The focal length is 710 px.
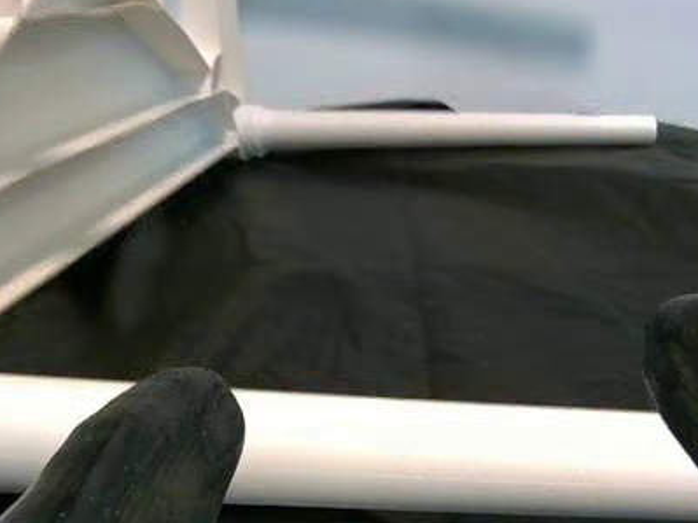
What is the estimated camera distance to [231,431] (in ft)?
0.320

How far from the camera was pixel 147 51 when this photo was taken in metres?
0.449

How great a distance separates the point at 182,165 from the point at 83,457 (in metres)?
0.470

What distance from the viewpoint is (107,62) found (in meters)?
0.395

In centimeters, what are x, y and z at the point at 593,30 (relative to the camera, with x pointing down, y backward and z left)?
(-26.6, -80.9, -28.2)

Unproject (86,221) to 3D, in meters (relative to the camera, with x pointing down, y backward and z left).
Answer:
(-0.021, -0.383, 0.139)

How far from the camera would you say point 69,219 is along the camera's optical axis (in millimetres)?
366

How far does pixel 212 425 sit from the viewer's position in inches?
3.54

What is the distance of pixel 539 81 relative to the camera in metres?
0.824

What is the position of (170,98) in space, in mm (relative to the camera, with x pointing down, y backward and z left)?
(-112, -496, 122)

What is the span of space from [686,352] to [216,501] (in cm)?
6.3

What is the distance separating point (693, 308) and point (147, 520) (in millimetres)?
71

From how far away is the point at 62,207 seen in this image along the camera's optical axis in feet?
1.181

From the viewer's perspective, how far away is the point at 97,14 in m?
0.377

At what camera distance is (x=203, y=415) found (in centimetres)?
8.8
